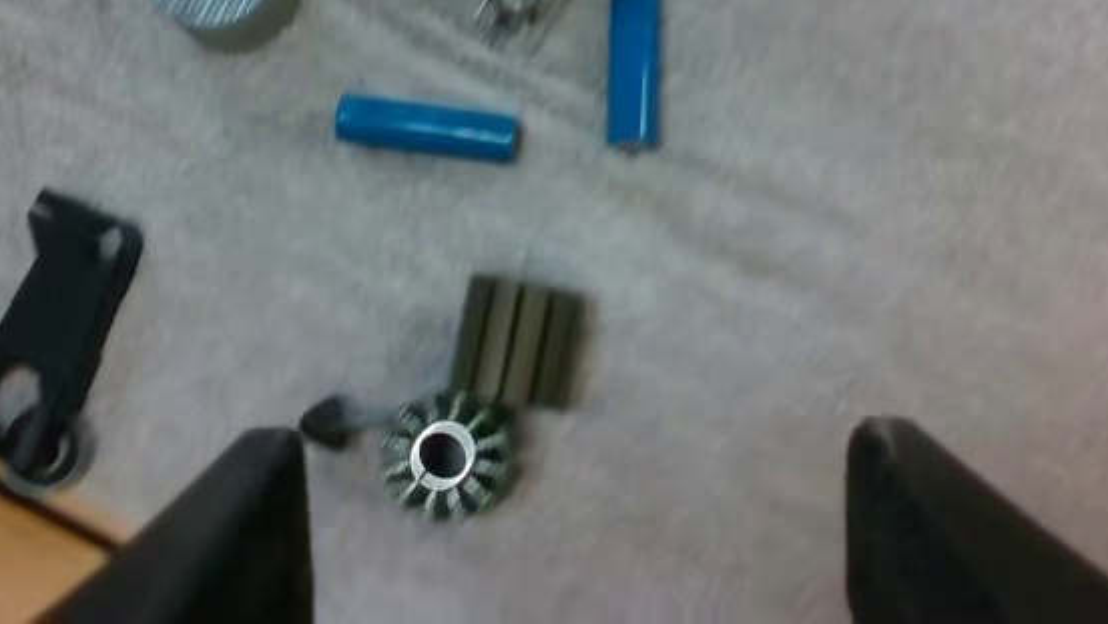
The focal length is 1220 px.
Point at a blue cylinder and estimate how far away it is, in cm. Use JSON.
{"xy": [386, 123], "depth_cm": 43.1}
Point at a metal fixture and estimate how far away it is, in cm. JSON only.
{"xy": [448, 448], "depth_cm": 38.3}
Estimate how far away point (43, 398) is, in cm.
42.3
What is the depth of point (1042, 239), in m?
0.411
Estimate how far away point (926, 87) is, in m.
0.428
